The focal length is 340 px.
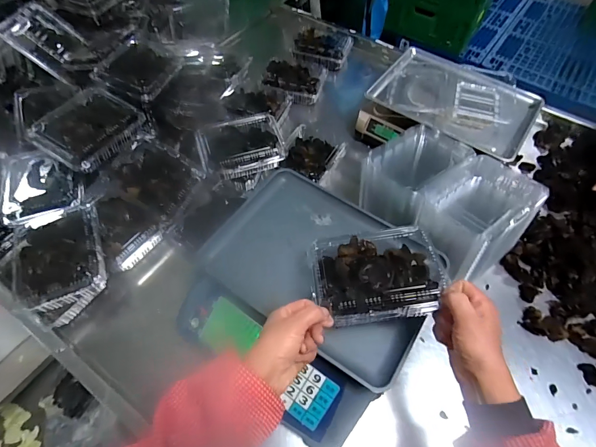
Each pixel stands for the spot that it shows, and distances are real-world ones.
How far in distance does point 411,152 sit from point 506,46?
192.3cm

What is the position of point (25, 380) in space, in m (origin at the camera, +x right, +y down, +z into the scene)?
(-0.887, 0.512, 1.115)

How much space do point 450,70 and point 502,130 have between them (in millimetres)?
190

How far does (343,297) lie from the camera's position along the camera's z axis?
43.5 centimetres

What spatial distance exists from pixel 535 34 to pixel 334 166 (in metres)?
2.15

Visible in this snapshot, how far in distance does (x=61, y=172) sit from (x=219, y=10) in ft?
2.00

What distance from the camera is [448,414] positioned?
532mm

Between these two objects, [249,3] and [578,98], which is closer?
[249,3]

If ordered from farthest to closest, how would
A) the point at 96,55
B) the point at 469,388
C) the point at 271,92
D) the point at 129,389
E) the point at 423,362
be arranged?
1. the point at 271,92
2. the point at 96,55
3. the point at 129,389
4. the point at 423,362
5. the point at 469,388

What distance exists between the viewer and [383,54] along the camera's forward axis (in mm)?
1004

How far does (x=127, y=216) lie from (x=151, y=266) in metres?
0.12

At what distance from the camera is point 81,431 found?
1149 mm

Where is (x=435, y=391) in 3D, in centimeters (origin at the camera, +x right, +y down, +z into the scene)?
(22.4, 27.2, 55.5)

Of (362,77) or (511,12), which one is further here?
(511,12)

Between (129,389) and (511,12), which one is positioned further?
(511,12)

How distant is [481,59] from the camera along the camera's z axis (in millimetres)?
2011

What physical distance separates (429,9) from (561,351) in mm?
1937

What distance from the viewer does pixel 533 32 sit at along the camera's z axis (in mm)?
2102

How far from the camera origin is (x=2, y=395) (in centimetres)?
103.4

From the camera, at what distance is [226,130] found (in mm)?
731

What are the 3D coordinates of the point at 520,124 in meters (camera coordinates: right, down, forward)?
(0.465, -0.207, 0.715)

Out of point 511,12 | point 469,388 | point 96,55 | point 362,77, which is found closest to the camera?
point 469,388

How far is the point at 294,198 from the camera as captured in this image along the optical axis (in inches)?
23.89
